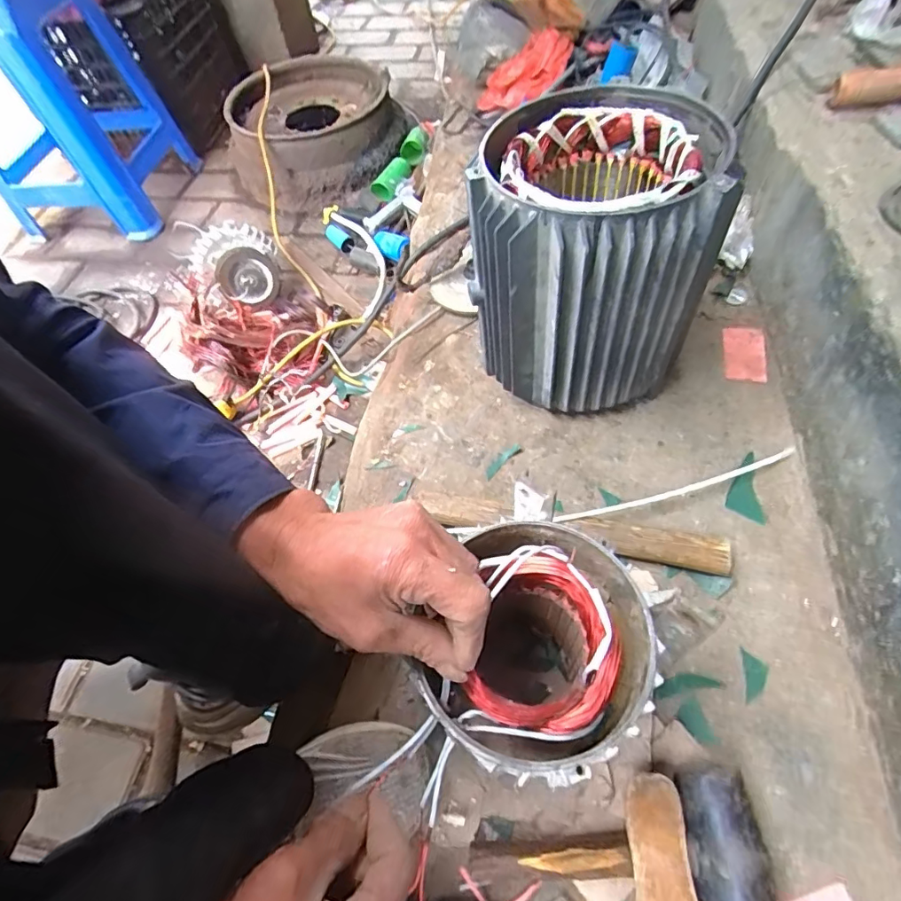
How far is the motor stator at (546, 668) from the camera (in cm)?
39.0
